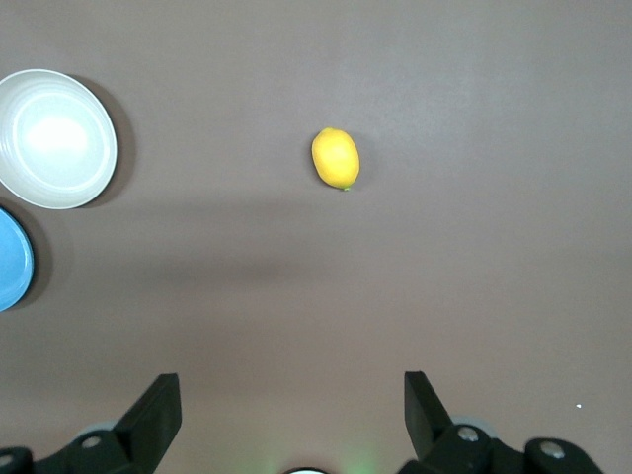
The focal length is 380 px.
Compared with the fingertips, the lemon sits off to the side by 0.037 m to the right.
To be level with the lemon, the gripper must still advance 0.375 m.
